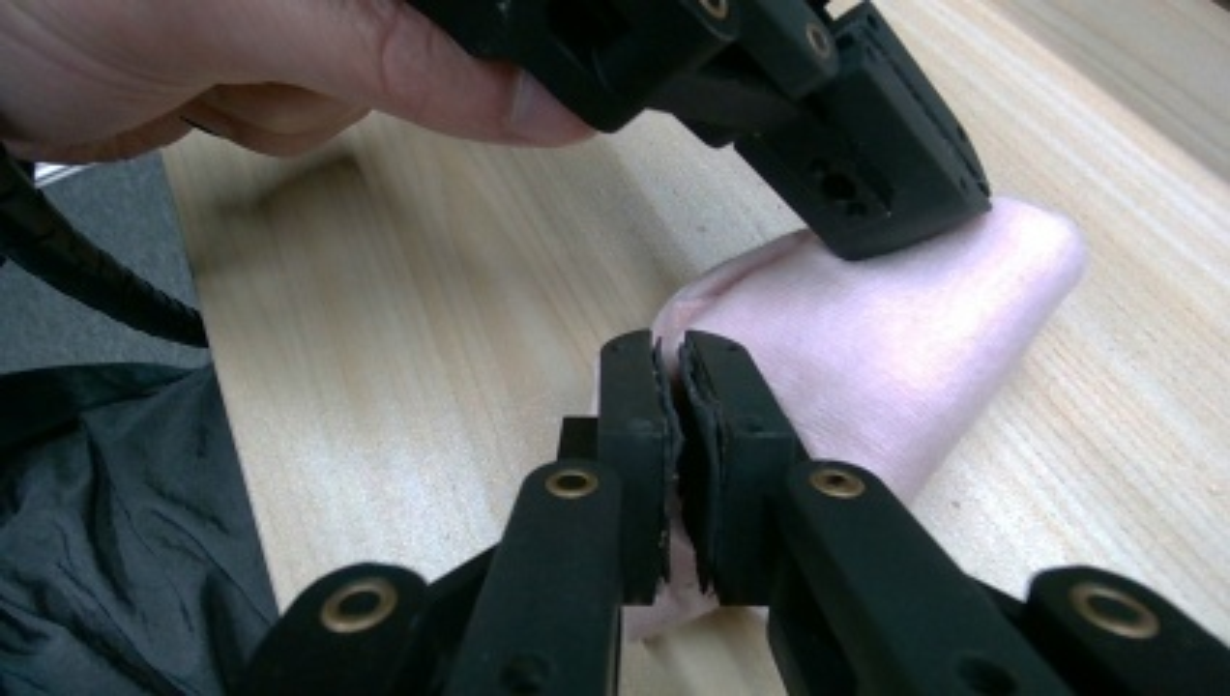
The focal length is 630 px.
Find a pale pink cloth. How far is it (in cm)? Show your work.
Location: (886, 340)
Opposite edges: (789, 235), (997, 387)
Span in pixels = √((997 - 789)² + (387 - 235)²) = 258 px
Actual span ≈ 3.9 cm
Distance from the camera = focal length × actual span / span in pixels = 630 × 3.9 / 258 = 9.5 cm
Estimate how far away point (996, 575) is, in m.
0.11
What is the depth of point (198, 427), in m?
0.19
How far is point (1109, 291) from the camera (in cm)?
13.0
